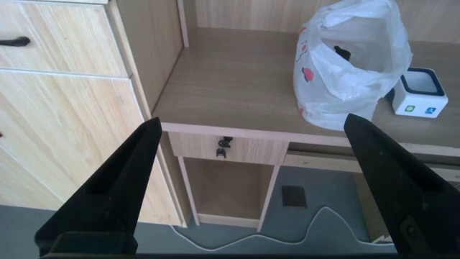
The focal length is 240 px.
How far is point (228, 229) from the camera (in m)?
1.041
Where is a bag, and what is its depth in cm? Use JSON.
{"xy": [353, 68], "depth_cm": 39.4}
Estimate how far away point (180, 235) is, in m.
1.016
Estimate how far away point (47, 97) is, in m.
0.497
